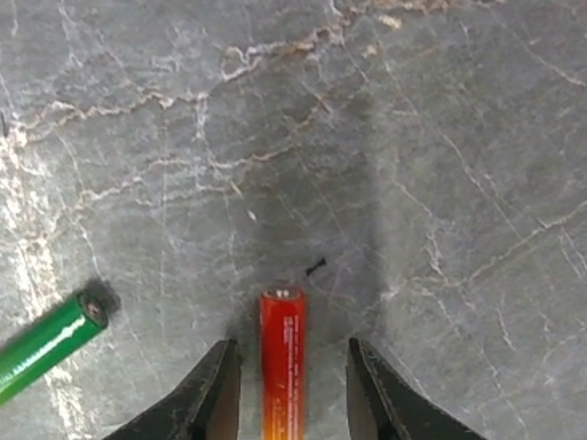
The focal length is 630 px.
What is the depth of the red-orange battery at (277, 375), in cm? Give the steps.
Real size ≈ 1.0 cm
Edge pixels: (262, 375), (305, 375)
Apparent size = 305 - 262 = 43 px
Depth = focal length × real size / apparent size = 630 × 1.0 / 43 = 14.7 cm
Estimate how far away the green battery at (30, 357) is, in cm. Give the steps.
Real size ≈ 1.0 cm
Edge pixels: (15, 337), (43, 375)
Apparent size = √((43 - 15)² + (375 - 337)²) = 47 px
Depth = focal length × real size / apparent size = 630 × 1.0 / 47 = 13.4 cm
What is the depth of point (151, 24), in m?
0.129
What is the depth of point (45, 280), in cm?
14.4
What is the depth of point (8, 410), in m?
0.153
